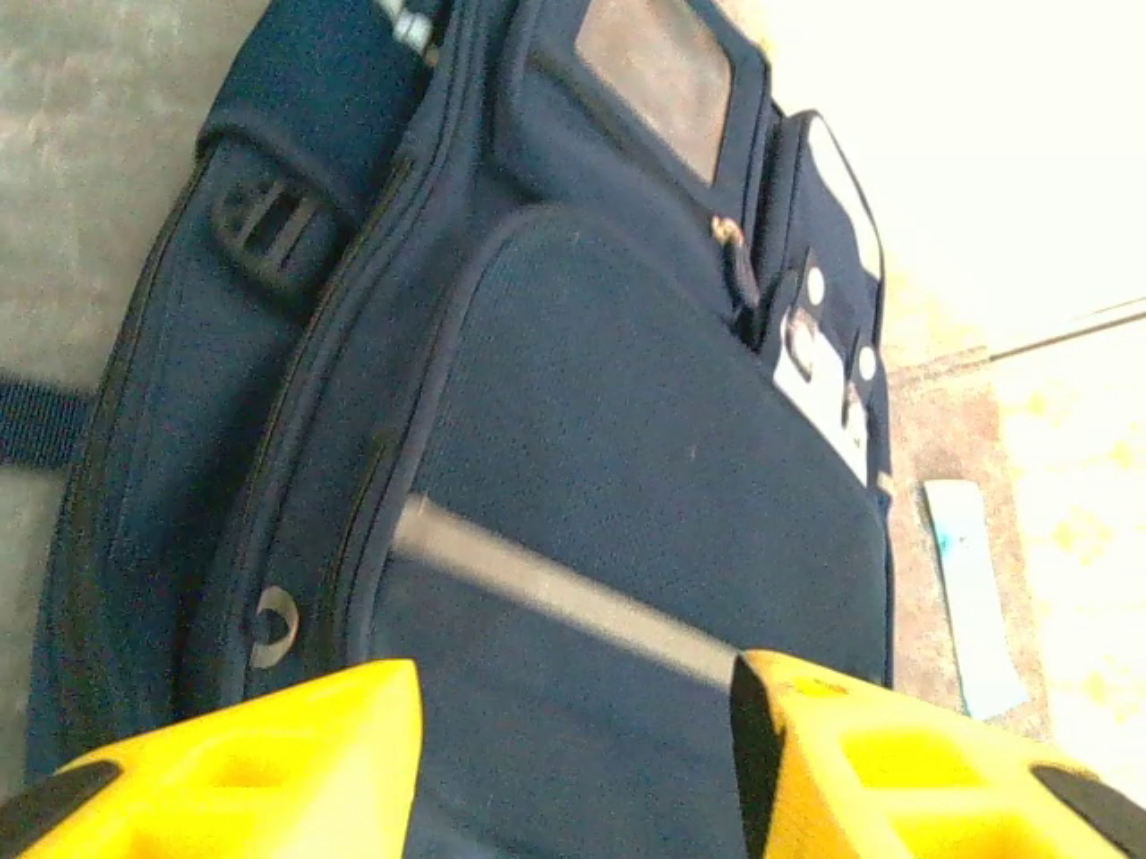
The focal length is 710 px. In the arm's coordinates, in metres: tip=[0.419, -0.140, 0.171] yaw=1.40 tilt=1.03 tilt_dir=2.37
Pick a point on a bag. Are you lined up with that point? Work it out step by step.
Bag: pixel (586, 349)
Going straight down, the gripper lands at: (361, 688)
Error right in the image ≈ 0.053 m
Error up in the image ≈ 0.086 m
Image right, in the arm's axes = (cos(yaw), sin(yaw)) = (cos(1.40), sin(1.40)) = (0.170, 0.985)
Image up, in the arm's axes = (-sin(yaw), cos(yaw)) = (-0.985, 0.170)
Move = error right * image right + error up * image up = 0.053 * (0.170, 0.985) + 0.086 * (-0.985, 0.170) = (-0.076, 0.067) m
New position = tip + move = (0.419, -0.140) + (-0.076, 0.067) = (0.343, -0.073) m
Distance to move = sqrt((-0.076)^2 + 0.067^2) = 0.101 m
Lined up (within 0.02 m)? 0.101 >= 0.02, so no
